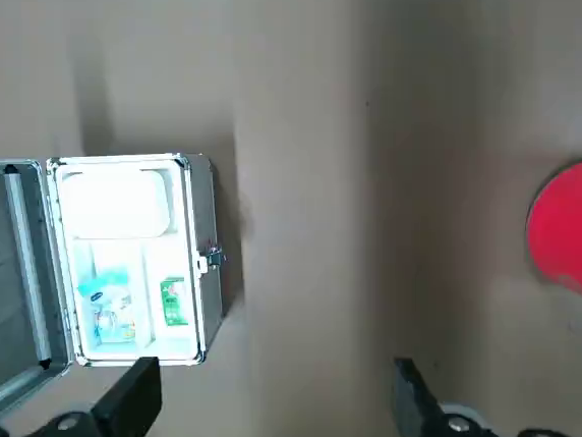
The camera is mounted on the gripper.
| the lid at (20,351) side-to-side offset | left: 12.2 inches |
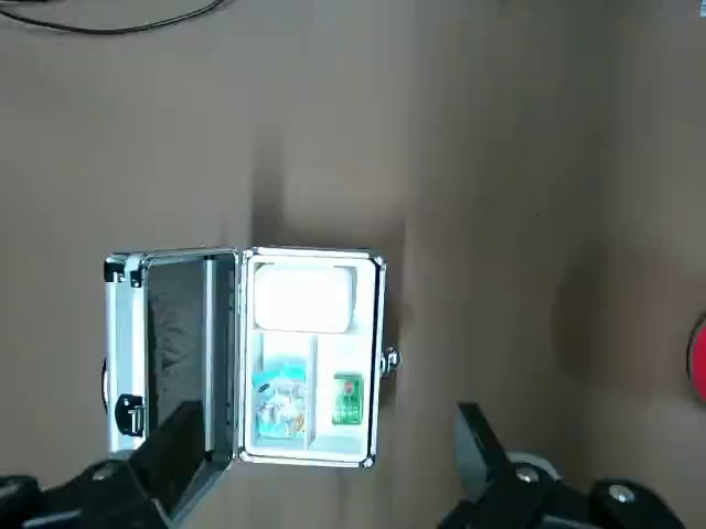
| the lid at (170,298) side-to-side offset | left: 6.7 inches |
